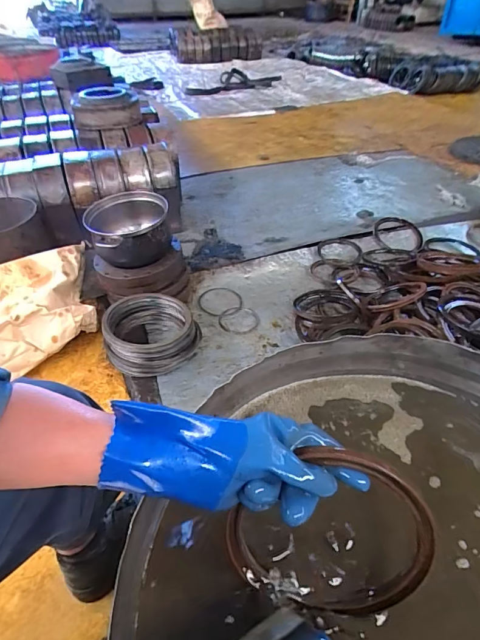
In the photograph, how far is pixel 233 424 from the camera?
0.339 metres

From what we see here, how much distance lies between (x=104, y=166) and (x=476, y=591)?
1.371 meters

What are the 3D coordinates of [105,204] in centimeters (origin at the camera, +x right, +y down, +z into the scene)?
(-37.6, -32.3, 108.7)

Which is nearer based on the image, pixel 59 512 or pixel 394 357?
pixel 59 512

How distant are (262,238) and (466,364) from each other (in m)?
1.013

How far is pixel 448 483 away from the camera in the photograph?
1.594ft

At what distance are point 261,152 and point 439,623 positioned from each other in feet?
7.422

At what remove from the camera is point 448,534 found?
0.442m

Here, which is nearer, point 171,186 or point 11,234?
point 11,234

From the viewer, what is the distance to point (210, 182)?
1820 millimetres

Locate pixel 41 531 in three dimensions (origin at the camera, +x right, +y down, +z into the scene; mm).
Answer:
(-198, 211, 387)

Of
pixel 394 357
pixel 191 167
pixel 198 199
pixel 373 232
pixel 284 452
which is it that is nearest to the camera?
pixel 284 452

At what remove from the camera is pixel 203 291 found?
1168mm

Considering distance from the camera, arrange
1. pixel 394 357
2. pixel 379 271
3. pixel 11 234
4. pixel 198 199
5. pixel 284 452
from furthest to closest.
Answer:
pixel 198 199, pixel 379 271, pixel 11 234, pixel 394 357, pixel 284 452

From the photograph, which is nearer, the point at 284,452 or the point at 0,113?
the point at 284,452

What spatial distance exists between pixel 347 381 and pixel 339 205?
51.17 inches

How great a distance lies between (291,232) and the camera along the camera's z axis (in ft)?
4.895

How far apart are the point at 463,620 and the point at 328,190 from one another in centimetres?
172.0

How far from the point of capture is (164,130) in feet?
5.417

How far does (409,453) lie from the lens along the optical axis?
51.5 cm

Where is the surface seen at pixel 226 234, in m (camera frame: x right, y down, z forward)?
(-0.052, -0.325, 1.482)

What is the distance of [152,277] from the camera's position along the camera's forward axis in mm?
991

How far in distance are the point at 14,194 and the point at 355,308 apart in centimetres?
113.7
